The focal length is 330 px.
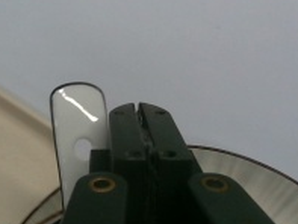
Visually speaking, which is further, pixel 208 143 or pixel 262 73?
pixel 262 73

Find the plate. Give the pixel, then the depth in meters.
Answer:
[279, 186], 0.167 meters

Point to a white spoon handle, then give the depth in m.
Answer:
(76, 124), 0.108 m

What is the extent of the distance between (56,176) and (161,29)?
0.14 m

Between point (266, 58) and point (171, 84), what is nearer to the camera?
point (171, 84)

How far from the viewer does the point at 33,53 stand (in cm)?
22.4

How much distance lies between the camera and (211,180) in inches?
3.05

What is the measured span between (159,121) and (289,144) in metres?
0.14

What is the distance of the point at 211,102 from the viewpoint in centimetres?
22.5

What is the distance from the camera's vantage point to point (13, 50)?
0.22 meters

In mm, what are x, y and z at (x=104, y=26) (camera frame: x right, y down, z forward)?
(-34, -65, 247)

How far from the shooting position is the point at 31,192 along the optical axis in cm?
17.0

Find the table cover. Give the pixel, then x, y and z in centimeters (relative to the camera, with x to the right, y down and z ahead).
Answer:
(167, 14), at (1.4, -7.7, 26.4)

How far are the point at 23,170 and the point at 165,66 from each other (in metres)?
0.12

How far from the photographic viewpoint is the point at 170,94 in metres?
0.22

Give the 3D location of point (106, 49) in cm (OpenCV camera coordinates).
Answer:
(-3.1, -4.5, 23.6)

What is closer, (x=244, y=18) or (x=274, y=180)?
(x=274, y=180)

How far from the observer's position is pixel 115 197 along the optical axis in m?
0.07

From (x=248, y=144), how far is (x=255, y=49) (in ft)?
0.27

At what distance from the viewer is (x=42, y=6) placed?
0.820ft
